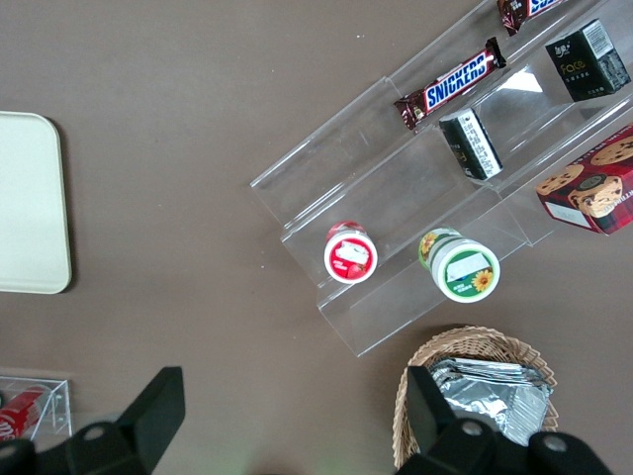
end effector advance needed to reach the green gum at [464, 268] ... 7.0 in
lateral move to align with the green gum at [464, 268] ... Right by 5.2 in
